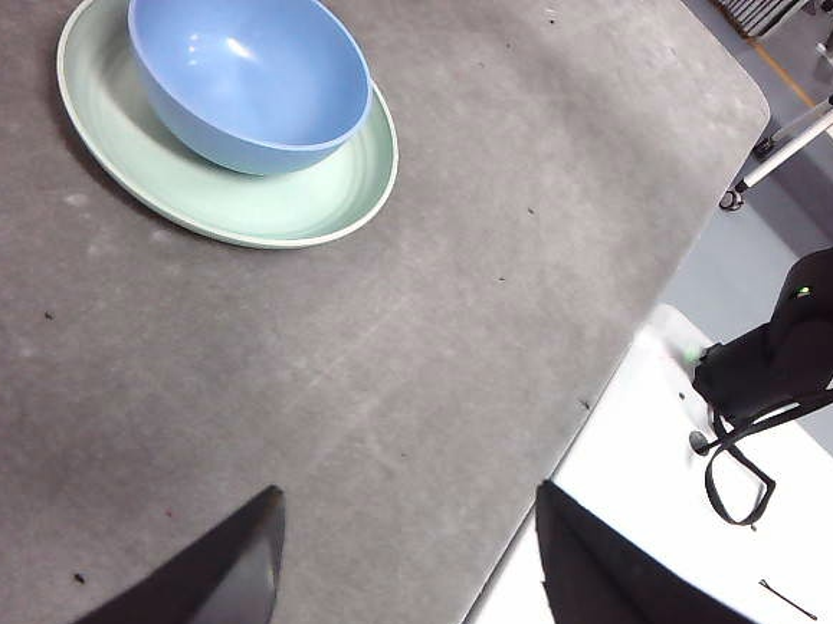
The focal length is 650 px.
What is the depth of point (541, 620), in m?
0.37
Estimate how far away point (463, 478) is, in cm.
38.1
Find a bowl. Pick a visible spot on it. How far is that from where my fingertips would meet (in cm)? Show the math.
Where the fingertips would meet: at (417, 502), depth ~ 12.3 cm
Bowl: at (259, 82), depth ~ 42.3 cm
Ahead = object depth - fingertip depth = 42.3 - 12.3 = 30.0 cm
Right of the fingertips ~ -9.9 cm
Down from the fingertips ~ -20.0 cm
Total distance = sqrt(ahead**2 + right**2 + down**2) = sqrt(30.0**2 + (-9.9)**2 + (-20.0)**2) = 37.4 cm
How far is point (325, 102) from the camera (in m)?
0.41
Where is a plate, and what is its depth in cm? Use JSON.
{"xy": [317, 204], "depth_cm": 41.0}
